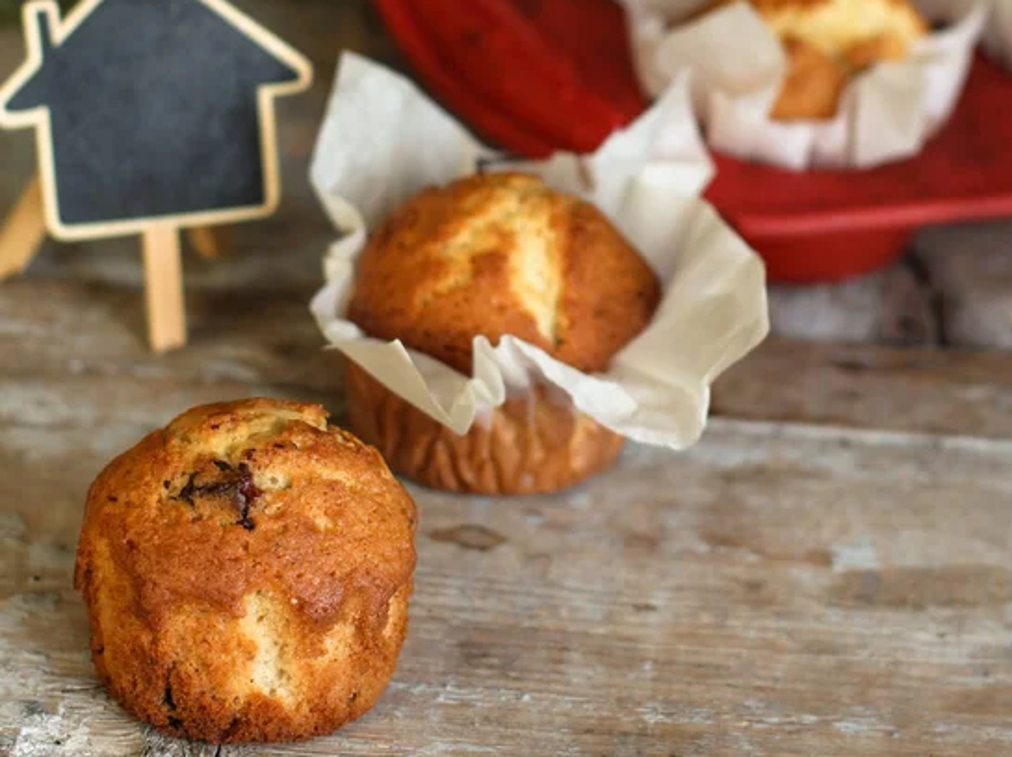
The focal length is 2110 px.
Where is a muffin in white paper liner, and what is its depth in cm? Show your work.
Pixel: (622, 184)
Opposite edges: (311, 169), (760, 340)
Size in pixels = √((760 - 311)² + (340 - 169)²) = 480 px
Real size ≈ 10.6 cm
Distance = focal length × real size / size in pixels = 2110 × 10.6 / 480 = 46.6 cm
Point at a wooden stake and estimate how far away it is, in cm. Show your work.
Pixel: (164, 288)
Opposite edges: (160, 225), (168, 349)
Size in pixels = √((168 - 160)² + (349 - 225)²) = 124 px
Real size ≈ 2.9 cm
Distance = focal length × real size / size in pixels = 2110 × 2.9 / 124 = 49.3 cm
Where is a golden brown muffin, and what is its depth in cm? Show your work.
Pixel: (246, 574)
Opposite edges: (190, 737), (305, 407)
Size in pixels = √((305 - 190)² + (737 - 407)²) = 349 px
Real size ≈ 6.4 cm
Distance = focal length × real size / size in pixels = 2110 × 6.4 / 349 = 38.7 cm
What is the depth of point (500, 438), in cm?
44.4
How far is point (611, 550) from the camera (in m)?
0.442
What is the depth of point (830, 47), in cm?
52.1
